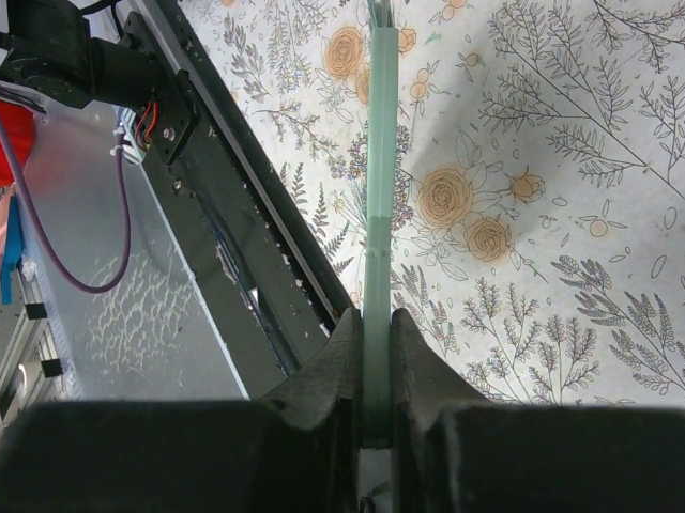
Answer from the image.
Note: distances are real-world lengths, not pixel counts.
> Distance from the spot at 216,27 to the spot at 142,191?
211 mm
> Work out how far the spot at 142,191 is from the camera's viewpoint.
566 mm
> Please report the distance between the lens and the spot at 658,150.
220 mm
